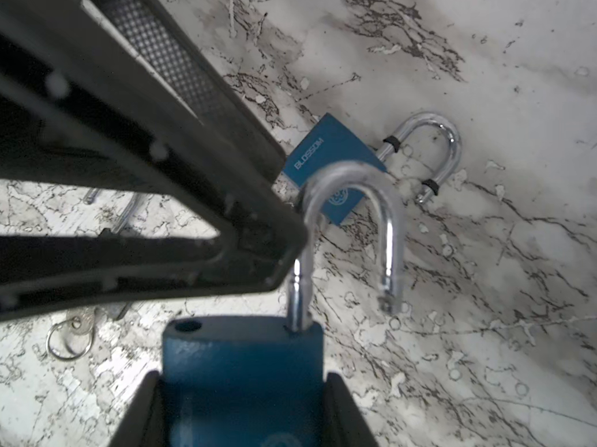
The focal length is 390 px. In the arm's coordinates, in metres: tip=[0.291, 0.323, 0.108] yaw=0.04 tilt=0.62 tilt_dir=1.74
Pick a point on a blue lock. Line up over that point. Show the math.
Blue lock: at (239, 406)
Where the gripper would land: (246, 396)
Offset right in the picture ≈ 0.000 m
Offset up in the picture ≈ 0.003 m
Picture right, in the arm's axes = (cos(yaw), sin(yaw)) = (cos(0.04), sin(0.04)) = (0.999, 0.040)
Picture up, in the arm's axes = (-sin(yaw), cos(yaw)) = (-0.040, 0.999)
Move = offset right · picture right + offset up · picture up = 0.000 · (0.999, 0.040) + 0.003 · (-0.040, 0.999) = (0.000, 0.003) m
Goal = tip + move = (0.291, 0.323) + (0.000, 0.003) = (0.291, 0.326) m
Length of the move = √(0.000² + 0.003²) = 0.003 m
Lined up to begin with (within 0.02 m)? 0.003 < 0.02, so yes
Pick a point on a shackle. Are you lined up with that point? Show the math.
Shackle: at (352, 202)
Where the gripper would land: (246, 396)
Offset right in the picture ≈ 0.041 m
Offset up in the picture ≈ 0.051 m
Picture right, in the arm's axes = (cos(yaw), sin(yaw)) = (cos(0.04), sin(0.04)) = (0.999, 0.040)
Picture up, in the arm's axes = (-sin(yaw), cos(yaw)) = (-0.040, 0.999)
Move = offset right · picture right + offset up · picture up = 0.041 · (0.999, 0.040) + 0.051 · (-0.040, 0.999) = (0.039, 0.053) m
Goal = tip + move = (0.291, 0.323) + (0.039, 0.053) = (0.330, 0.376) m
Length of the move = √(0.039² + 0.053²) = 0.066 m
Lined up (within 0.02 m)? 0.066 ≥ 0.02, so no
